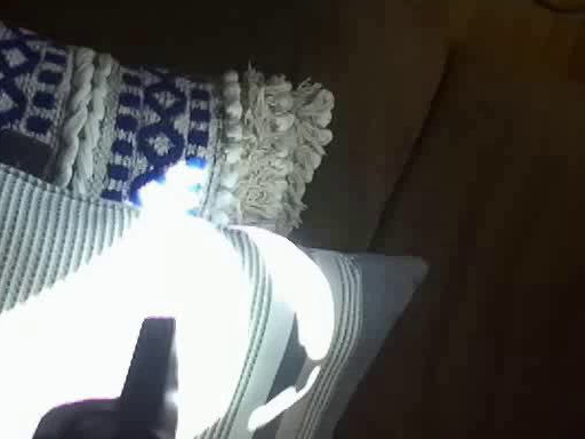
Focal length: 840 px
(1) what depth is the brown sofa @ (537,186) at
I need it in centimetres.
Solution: I'd estimate 101.7 cm.
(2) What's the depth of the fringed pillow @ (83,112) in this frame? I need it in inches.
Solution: The camera is 27.9 in from the fringed pillow @ (83,112).
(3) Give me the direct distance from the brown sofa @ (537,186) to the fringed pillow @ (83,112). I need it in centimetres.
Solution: approx 56.2 cm
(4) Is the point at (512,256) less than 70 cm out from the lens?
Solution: no
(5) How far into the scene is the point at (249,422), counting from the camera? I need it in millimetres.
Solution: Its depth is about 679 mm.
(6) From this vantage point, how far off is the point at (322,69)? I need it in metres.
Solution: The depth is 0.885 m.
